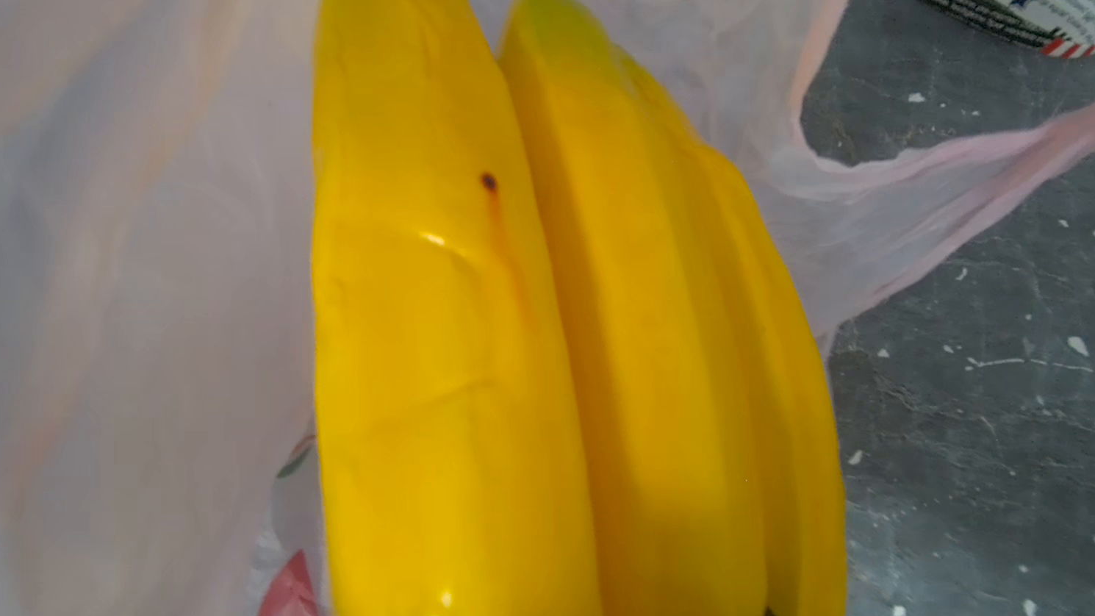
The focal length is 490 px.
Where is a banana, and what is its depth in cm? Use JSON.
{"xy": [463, 563], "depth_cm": 5.2}
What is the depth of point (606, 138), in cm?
7.9
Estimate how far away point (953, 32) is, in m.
0.23
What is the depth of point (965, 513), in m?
0.21
